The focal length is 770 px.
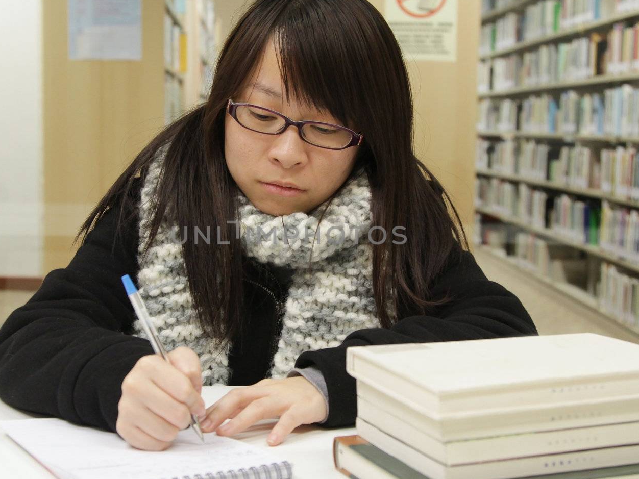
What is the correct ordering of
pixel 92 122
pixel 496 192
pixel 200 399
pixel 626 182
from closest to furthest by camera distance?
pixel 200 399, pixel 92 122, pixel 626 182, pixel 496 192

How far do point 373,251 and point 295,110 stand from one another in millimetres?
281

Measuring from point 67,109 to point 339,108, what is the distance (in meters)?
2.05

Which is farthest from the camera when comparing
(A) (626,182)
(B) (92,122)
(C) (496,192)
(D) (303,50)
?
(C) (496,192)

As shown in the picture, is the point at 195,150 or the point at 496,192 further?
the point at 496,192

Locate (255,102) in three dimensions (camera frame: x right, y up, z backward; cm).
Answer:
(-10, 20, -113)

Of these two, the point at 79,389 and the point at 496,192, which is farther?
the point at 496,192

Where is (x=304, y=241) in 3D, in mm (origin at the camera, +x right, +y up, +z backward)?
(-23, -2, -1177)

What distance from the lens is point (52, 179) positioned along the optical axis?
2939 millimetres

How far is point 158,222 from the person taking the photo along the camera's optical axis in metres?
1.22

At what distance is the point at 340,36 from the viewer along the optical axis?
112 centimetres

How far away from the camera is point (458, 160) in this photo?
9.80 feet

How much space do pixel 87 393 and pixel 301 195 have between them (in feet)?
1.63

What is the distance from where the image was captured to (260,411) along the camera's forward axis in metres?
0.82

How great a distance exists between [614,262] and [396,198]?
274 centimetres

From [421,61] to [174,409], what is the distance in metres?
2.37

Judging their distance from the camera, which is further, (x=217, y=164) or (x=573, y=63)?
(x=573, y=63)

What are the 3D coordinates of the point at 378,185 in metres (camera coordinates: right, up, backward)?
(0.10, 0.09, -1.28)

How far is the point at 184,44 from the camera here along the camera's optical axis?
2.97 meters

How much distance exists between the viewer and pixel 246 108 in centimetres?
113

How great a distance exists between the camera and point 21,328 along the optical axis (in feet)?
3.36

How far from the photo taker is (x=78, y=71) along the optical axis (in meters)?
2.86

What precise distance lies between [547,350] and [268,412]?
30 cm
